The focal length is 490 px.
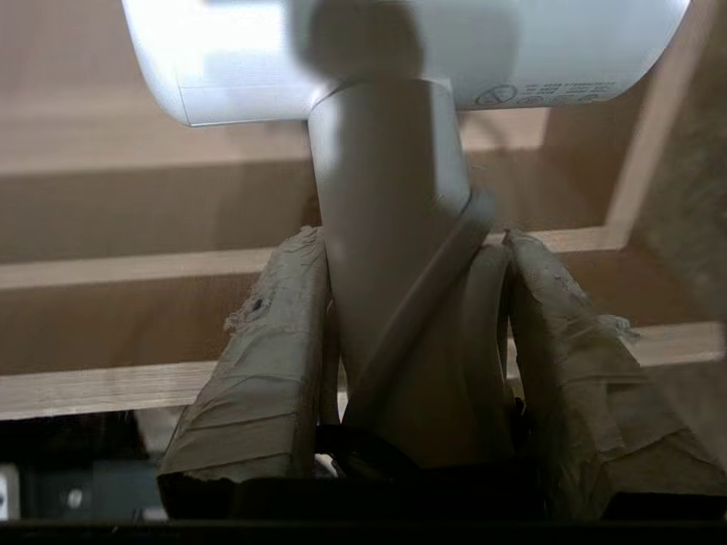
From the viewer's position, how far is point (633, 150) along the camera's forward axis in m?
0.286

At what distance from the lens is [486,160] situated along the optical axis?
0.399 metres

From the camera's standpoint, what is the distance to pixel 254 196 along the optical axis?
1.209 ft

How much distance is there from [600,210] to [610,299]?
6.7 centimetres

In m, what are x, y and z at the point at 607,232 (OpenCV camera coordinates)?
(0.165, -0.027, 0.324)

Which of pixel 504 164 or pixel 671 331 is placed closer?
pixel 671 331

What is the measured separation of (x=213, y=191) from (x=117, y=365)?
0.155 meters

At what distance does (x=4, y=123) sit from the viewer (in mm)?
356

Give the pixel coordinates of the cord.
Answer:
[488, 302]

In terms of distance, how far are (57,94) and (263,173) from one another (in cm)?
15.2

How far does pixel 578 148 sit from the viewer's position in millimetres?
342

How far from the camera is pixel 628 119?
0.937ft

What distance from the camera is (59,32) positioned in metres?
0.324

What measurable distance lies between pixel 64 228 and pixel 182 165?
96mm

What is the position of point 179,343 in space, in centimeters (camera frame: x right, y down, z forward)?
(-10.4, 4.0, 27.7)

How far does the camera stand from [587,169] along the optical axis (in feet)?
1.096

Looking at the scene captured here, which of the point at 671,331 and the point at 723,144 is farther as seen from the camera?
the point at 723,144
